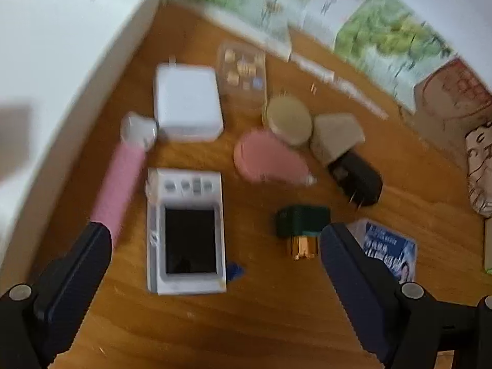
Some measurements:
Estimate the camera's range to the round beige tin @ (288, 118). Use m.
Close to 0.299 m.
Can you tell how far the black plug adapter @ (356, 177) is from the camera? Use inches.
It's roughly 11.3 in from the lens.
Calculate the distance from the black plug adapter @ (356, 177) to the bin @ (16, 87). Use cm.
About 33.0 cm, straight-line.
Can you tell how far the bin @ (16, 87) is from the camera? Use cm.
That's 24.1 cm.
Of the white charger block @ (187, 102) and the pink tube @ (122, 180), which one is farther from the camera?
The white charger block is further away.
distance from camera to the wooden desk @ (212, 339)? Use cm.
Maybe 21.3 cm.
